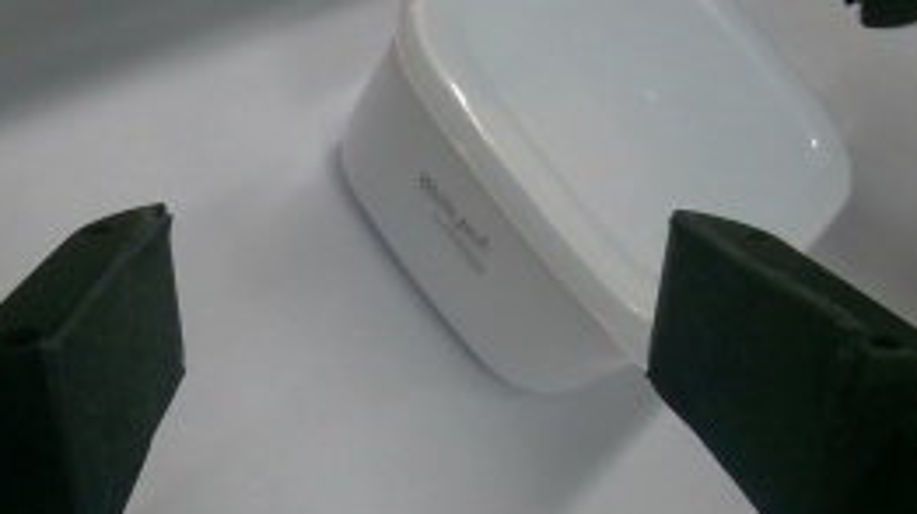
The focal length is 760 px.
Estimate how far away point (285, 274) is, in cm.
20.7
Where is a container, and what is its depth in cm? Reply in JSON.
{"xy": [582, 106], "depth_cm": 18.6}
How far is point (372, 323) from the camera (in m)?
0.211
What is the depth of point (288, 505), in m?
0.180
